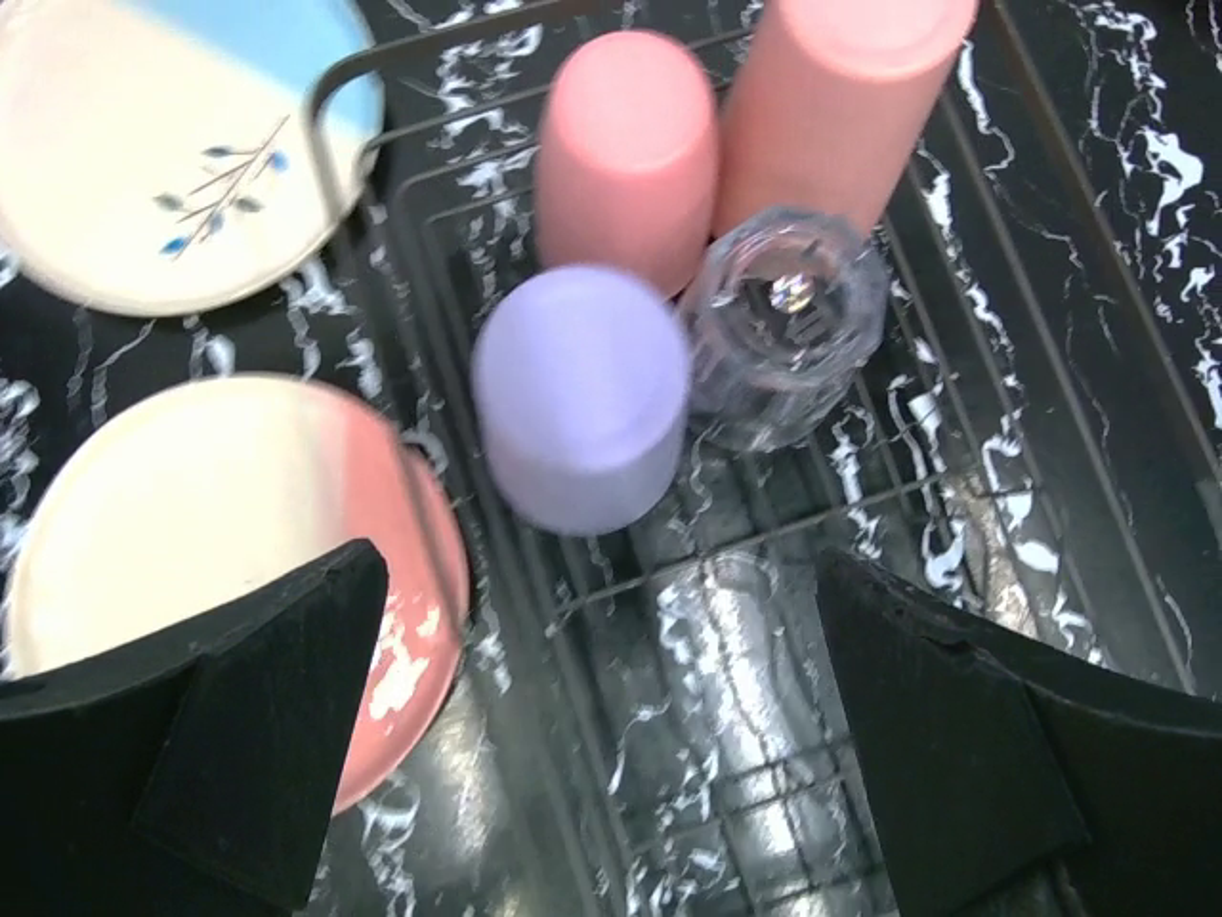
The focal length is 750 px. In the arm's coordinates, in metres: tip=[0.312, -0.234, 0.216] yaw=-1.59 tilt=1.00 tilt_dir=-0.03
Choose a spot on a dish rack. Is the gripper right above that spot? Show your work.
Dish rack: at (638, 746)
Going straight down, the gripper lands at: (600, 565)
Error right in the picture ≈ 0.019 m
Error up in the picture ≈ -0.083 m
Picture right, in the arm's axes = (cos(yaw), sin(yaw)) = (cos(-1.59), sin(-1.59)) = (-0.019, -1.000)
Picture up, in the arm's axes = (-sin(yaw), cos(yaw)) = (1.000, -0.019)
Move = error right * picture right + error up * picture up = 0.019 * (-0.019, -1.000) + (-0.083) * (1.000, -0.019) = (-0.083, -0.017) m
Goal = tip + move = (0.312, -0.234) + (-0.083, -0.017) = (0.229, -0.251) m
Distance to move = sqrt((-0.083)^2 + (-0.017)^2) = 0.085 m
Lined up (within 0.02 m)? 0.085 >= 0.02, so no
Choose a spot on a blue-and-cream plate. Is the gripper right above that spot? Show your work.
Blue-and-cream plate: at (163, 195)
Going straight down, the gripper lands at: (600, 565)
Error right in the picture ≈ -0.219 m
Error up in the picture ≈ 0.180 m
Picture right, in the arm's axes = (cos(yaw), sin(yaw)) = (cos(-1.59), sin(-1.59)) = (-0.019, -1.000)
Picture up, in the arm's axes = (-sin(yaw), cos(yaw)) = (1.000, -0.019)
Move = error right * picture right + error up * picture up = -0.219 * (-0.019, -1.000) + 0.180 * (1.000, -0.019) = (0.184, 0.216) m
Goal = tip + move = (0.312, -0.234) + (0.184, 0.216) = (0.496, -0.018) m
Distance to move = sqrt(0.184^2 + 0.216^2) = 0.284 m
Lined up (within 0.02 m)? 0.284 >= 0.02, so no
